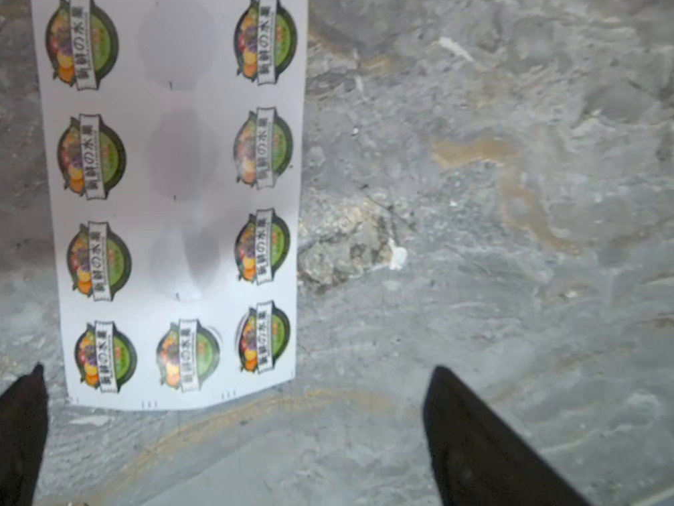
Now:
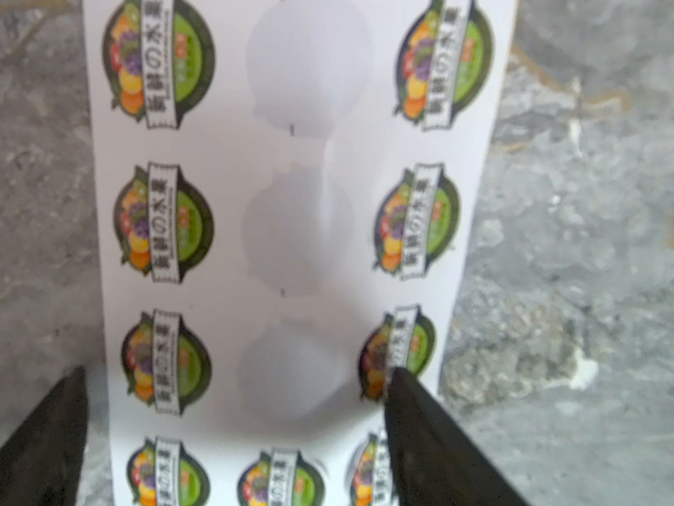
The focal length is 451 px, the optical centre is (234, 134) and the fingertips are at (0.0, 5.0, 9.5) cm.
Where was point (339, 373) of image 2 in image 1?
[222, 259]
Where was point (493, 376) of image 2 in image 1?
[335, 262]
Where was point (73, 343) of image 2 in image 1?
[31, 253]
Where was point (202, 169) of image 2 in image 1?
[115, 117]
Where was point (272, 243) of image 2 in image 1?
[166, 165]
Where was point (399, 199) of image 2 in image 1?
[248, 132]
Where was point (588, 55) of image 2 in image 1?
[359, 35]
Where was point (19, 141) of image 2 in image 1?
out of view
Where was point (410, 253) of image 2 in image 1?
[262, 170]
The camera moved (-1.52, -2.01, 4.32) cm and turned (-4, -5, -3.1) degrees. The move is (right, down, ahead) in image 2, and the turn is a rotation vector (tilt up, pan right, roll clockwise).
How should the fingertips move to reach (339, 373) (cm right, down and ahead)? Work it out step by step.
In image 1: (222, 259)
Lens distortion: small
Corrected for the turn = (222, 259) rotated by (4, 5, 3.1) degrees = (255, 226)
Shift in y = 226 - 373 = -147 px
Pixels from centre = 226 - 134 = 92 px
Depth = (focal length · move down - pixels from centre · move ahead) / shift = (451 · (-2.01) - 92 · 4.32) / (-147) = (-906.51 - 397.44) / (-147) = -1303.95 / (-147) = 8.9 cm
Right of the camera ≈ 2.1 cm
Down from the camera ≈ 4.4 cm
Offset = (right, down, depth) - fingertips = (2.1, 4.4, 8.9) - (0.0, 5.0, 9.5) = (2.1, -0.6, -0.6) cm
Between the fingers? maybe
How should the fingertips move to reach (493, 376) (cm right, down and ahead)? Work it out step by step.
In image 1: (335, 262)
Lens distortion: small
Corrected for the turn = (335, 262) rotated by (4, 5, 3.1) degrees = (369, 237)
Shift in y = 237 - 376 = -139 px
Pixels from centre = 237 - 134 = 103 px
Depth = (focal length · move down - pixels from centre · move ahead) / shift = (451 · (-2.01) - 103 · 4.32) / (-139) = (-906.51 - 444.96) / (-139) = -1351.47 / (-139) = 9.7 cm
Right of the camera ≈ 5.6 cm
Down from the camera ≈ 4.9 cm
Offset = (right, down, depth) - fingertips = (5.6, 4.9, 9.7) - (0.0, 5.0, 9.5) = (5.6, -0.1, 0.2) cm
Between the fingers? no
